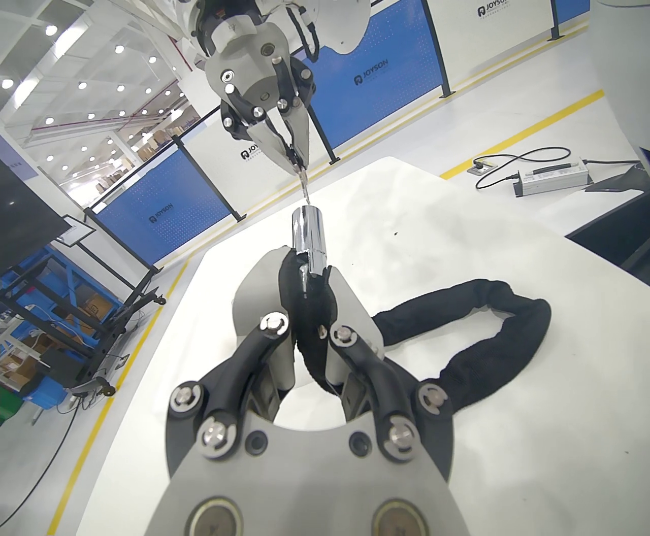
the silver cylinder located at column 309, row 237 depth estimate:
0.13 meters
